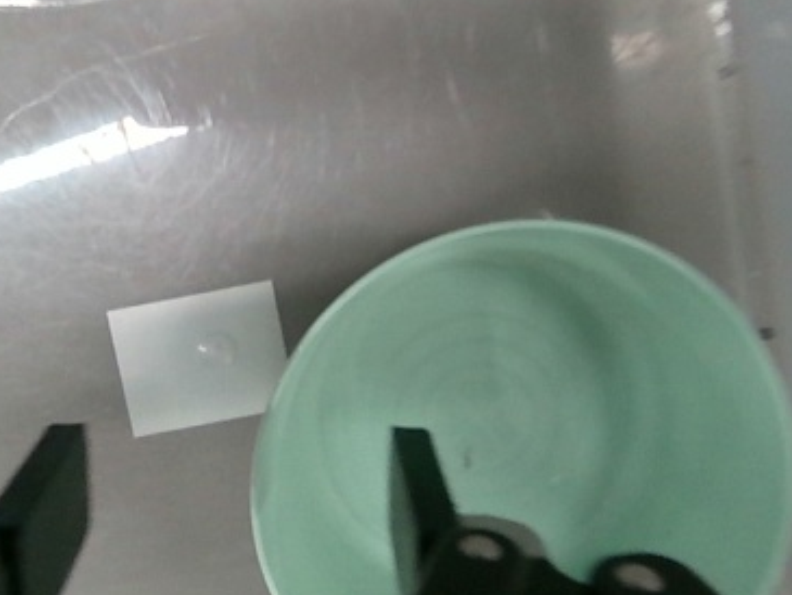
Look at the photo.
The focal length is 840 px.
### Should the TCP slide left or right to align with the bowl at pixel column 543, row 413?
right

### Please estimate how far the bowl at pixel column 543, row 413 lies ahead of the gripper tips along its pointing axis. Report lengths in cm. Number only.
6.8

